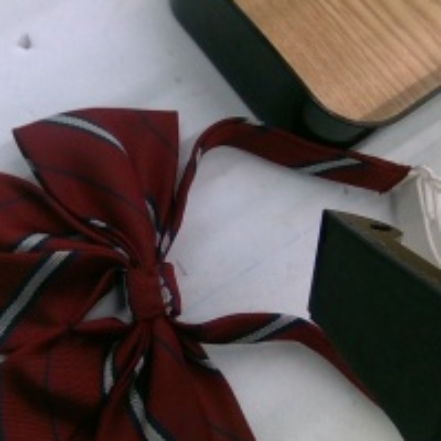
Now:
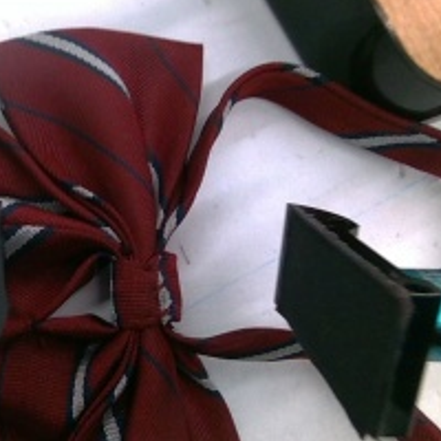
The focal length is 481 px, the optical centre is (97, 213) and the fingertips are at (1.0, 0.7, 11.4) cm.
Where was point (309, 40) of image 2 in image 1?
[257, 100]
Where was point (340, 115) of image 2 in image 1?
[287, 151]
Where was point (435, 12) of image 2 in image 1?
[348, 70]
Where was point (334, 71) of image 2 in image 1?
[276, 120]
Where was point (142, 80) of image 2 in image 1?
[134, 140]
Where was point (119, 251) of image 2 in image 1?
[129, 263]
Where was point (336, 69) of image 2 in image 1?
[279, 118]
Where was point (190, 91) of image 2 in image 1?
[171, 145]
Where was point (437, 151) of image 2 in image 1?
[364, 169]
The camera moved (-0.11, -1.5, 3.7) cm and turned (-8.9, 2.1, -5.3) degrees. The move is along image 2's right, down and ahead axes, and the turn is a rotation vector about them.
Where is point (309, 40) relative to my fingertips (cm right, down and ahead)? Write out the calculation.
Match in image 1: (257, 100)
Lens distortion: small
With the camera's turn undone = (257, 100) rotated by (8.9, -2.1, 5.3) degrees = (258, 35)
Disparity in x = 258 - 309 = -51 px
Pixels from centre = 258 - 97 = 161 px
Depth = (focal length * move right - pixels from centre * move ahead) / disparity = (481 * (-0.11) - 161 * 3.7) / (-51) = (-52.91 - 595.7) / (-51) = -648.61 / (-51) = 12.7 cm
Right of the camera = (x - centre x) * depth / focal length = (309 - 97) * 12.7 / 481 = 5.6 cm
Down from the camera = (y - centre y) * depth / focal length = (40 - 213) * 12.7 / 481 = -4.6 cm
Offset = (right, down, depth) - fingertips = (5.6, -4.6, 12.7) - (1.0, 0.7, 11.4) = (4.6, -5.3, 1.3) cm
Between the fingers? no
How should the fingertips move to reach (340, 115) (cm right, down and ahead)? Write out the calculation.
Match in image 1: (287, 151)
Lens distortion: small
With the camera's turn undone = (287, 151) rotated by (8.9, -2.1, 5.3) degrees = (281, 92)
Disparity in x = 281 - 340 = -59 px
Pixels from centre = 281 - 97 = 184 px
Depth = (focal length * move right - pixels from centre * move ahead) / disparity = (481 * (-0.11) - 184 * 3.7) / (-59) = (-52.91 - 680.8) / (-59) = -733.71 / (-59) = 12.4 cm
Right of the camera = (x - centre x) * depth / focal length = (340 - 97) * 12.4 / 481 = 6.3 cm
Down from the camera = (y - centre y) * depth / focal length = (115 - 213) * 12.4 / 481 = -2.5 cm
Offset = (right, down, depth) - fingertips = (6.3, -2.5, 12.4) - (1.0, 0.7, 11.4) = (5.3, -3.2, 1.0) cm
Between the fingers? no
